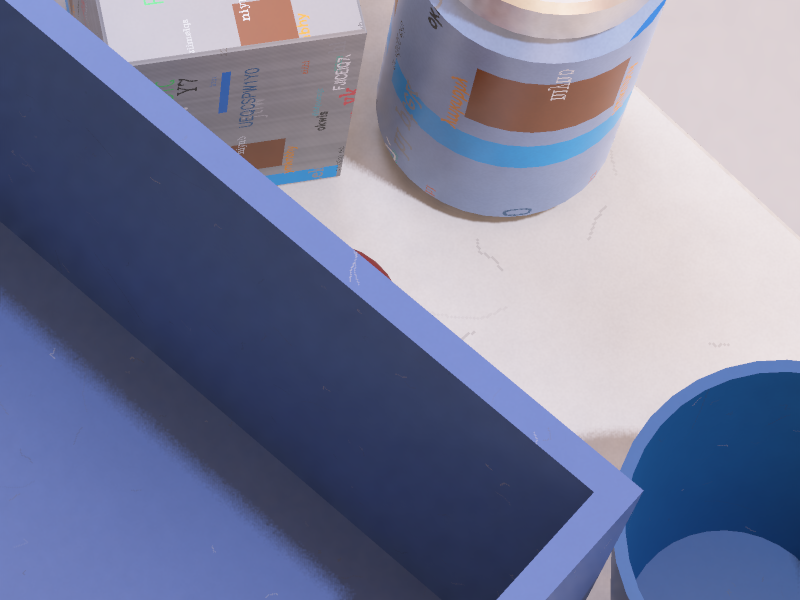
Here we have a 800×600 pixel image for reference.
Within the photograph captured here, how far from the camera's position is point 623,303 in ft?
2.360

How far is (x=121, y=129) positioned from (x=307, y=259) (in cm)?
5.5

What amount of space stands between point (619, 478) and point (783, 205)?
3.234 feet

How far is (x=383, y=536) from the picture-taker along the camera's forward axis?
67.4 cm

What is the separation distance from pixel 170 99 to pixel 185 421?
120mm

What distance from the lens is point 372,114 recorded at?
0.734 metres

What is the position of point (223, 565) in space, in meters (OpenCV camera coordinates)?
(-0.043, 0.065, 0.675)

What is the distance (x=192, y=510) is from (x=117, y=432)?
0.028m

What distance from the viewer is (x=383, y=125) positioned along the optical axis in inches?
28.38

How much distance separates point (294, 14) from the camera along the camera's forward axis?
657mm

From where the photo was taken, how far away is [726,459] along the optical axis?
2.171 feet

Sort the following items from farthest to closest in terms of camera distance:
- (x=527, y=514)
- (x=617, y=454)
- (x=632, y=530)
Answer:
(x=617, y=454) > (x=632, y=530) > (x=527, y=514)

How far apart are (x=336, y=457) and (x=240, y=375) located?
31mm

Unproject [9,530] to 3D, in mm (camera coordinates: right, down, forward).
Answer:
(-95, 56, 673)

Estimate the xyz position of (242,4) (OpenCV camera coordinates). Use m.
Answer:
(-0.037, -0.070, 0.656)

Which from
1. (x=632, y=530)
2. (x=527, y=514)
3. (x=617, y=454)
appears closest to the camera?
(x=527, y=514)

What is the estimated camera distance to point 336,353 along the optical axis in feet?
2.005

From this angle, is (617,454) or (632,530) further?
(617,454)

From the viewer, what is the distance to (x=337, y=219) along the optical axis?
28.37 inches

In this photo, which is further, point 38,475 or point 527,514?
point 38,475

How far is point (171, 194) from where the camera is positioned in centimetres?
61.2

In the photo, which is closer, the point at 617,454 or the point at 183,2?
the point at 183,2

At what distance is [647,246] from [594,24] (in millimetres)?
104
